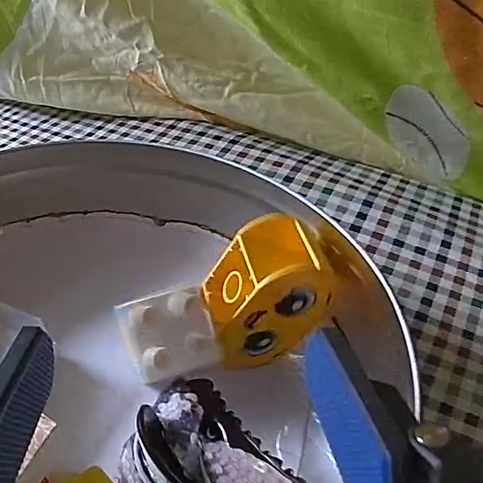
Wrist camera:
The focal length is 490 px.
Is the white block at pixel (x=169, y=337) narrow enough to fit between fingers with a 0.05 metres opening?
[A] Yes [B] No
A
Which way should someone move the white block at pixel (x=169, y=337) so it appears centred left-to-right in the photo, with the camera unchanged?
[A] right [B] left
A
